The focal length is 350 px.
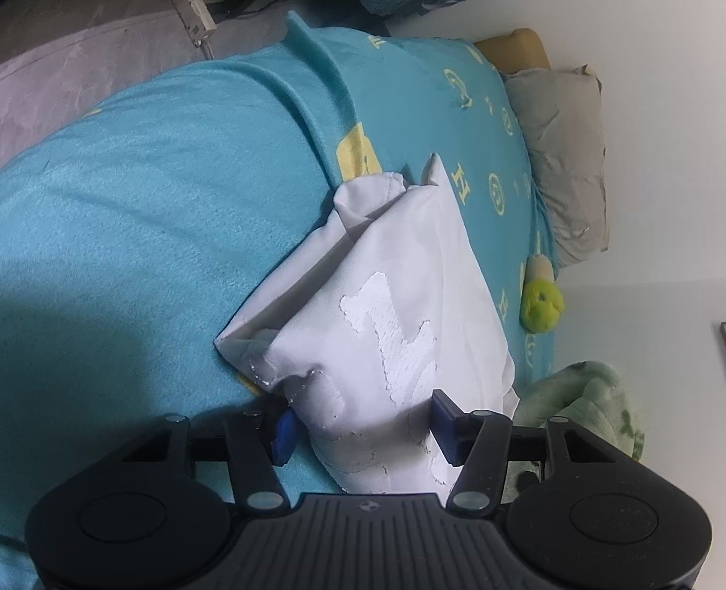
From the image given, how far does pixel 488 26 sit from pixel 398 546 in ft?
4.481

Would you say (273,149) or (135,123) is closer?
(135,123)

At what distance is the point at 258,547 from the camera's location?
0.146 ft

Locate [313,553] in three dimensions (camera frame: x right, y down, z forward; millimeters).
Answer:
(-8, 41, 44)

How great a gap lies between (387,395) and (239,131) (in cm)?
14.9

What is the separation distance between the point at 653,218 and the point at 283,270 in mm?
1522

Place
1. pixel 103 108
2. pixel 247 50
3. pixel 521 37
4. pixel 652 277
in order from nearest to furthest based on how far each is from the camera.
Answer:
pixel 103 108 → pixel 247 50 → pixel 521 37 → pixel 652 277

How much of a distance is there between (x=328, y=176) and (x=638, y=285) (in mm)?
1636

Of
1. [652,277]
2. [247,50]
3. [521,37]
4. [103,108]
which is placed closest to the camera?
[103,108]

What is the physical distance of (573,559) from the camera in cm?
3.6

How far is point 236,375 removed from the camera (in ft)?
0.463

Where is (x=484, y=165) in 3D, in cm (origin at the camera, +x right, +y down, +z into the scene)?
(19.4, -21.2, 51.9)

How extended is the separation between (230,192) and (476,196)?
38.5cm

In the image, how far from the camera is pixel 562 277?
1.416 meters

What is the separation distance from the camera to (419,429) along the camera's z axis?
140 millimetres

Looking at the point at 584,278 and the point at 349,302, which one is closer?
the point at 349,302

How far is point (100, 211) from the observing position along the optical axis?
0.345 ft

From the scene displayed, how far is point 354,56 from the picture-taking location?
0.273m

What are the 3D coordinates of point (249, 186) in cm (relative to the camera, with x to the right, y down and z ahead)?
(-5.6, -5.4, 16.1)

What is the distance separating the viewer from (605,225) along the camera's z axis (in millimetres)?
1066

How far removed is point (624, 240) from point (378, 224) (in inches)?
58.71

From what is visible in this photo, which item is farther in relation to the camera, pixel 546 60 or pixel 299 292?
pixel 546 60

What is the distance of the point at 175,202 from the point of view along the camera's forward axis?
131 mm
